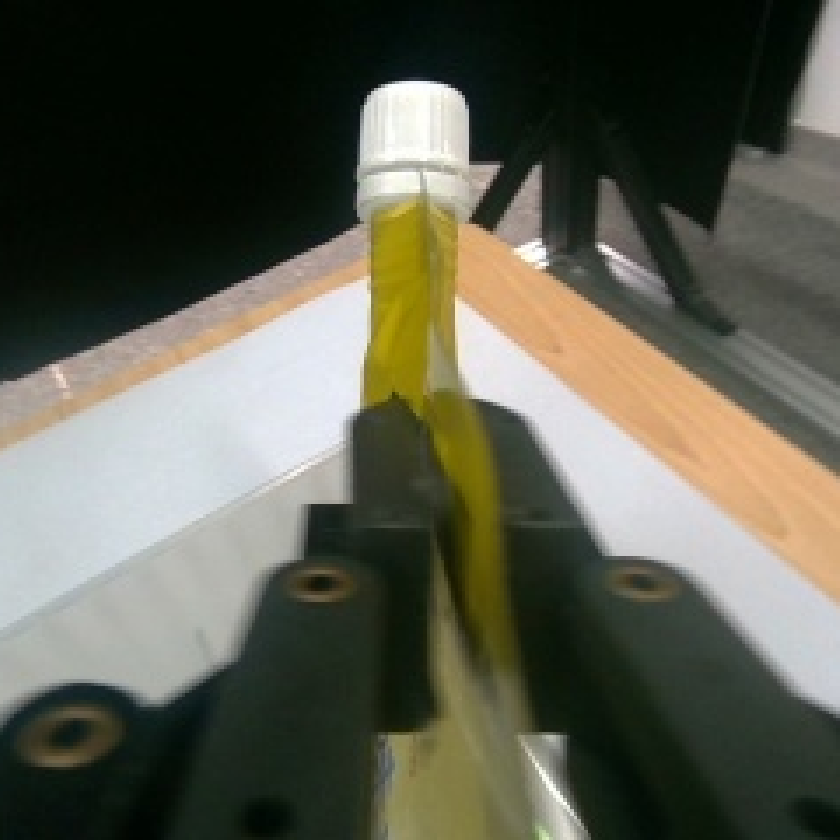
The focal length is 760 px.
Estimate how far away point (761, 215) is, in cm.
150.0
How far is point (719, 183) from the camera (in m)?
1.224
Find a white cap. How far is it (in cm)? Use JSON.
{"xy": [414, 117], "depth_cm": 12.1}
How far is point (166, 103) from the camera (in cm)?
108.4
